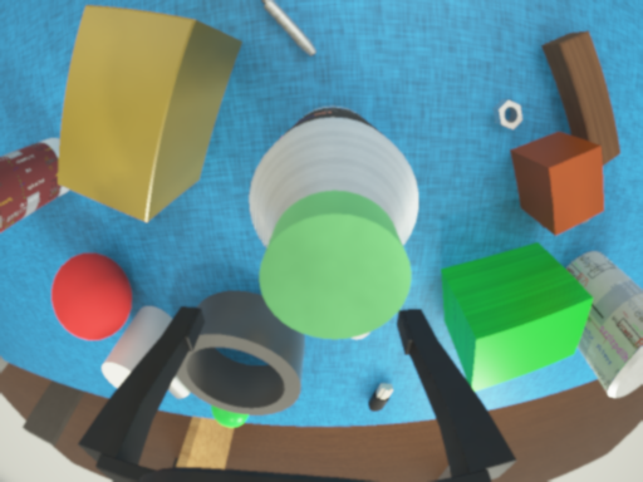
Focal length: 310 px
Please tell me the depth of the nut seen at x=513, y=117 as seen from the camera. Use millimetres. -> 159mm.
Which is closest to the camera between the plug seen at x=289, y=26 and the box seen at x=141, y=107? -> The box.
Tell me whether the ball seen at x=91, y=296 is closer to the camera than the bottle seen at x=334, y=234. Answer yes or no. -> No.
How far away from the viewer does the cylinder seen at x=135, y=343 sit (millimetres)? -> 202mm.
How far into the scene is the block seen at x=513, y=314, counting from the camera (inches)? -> 6.1in.
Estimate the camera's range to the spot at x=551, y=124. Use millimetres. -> 161mm.
